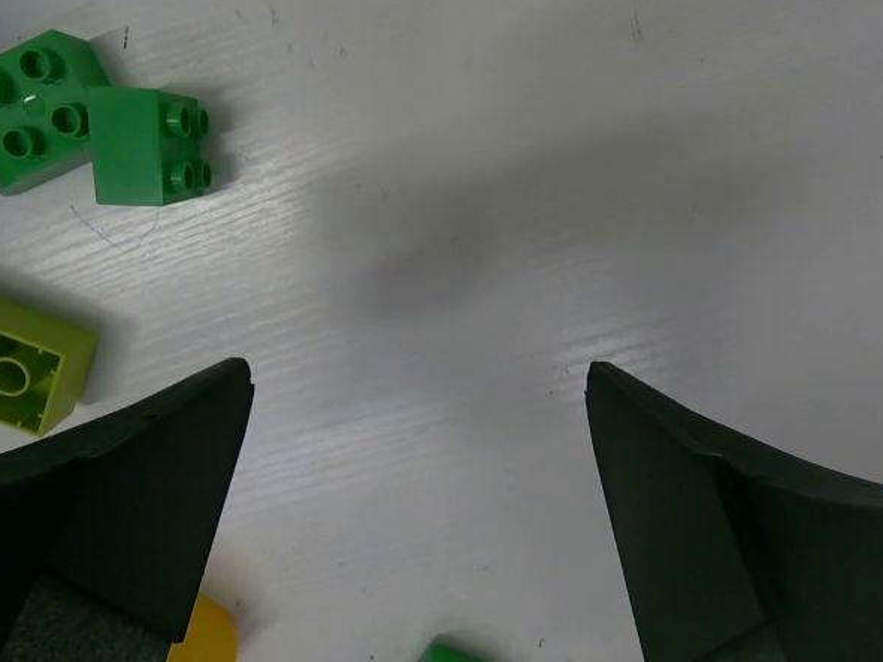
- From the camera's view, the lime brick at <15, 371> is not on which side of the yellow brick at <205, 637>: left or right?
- Right
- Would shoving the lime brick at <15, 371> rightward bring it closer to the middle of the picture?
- Yes
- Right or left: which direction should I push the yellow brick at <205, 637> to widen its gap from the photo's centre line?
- Left
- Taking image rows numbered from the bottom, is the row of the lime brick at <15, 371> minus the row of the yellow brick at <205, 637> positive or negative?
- Positive
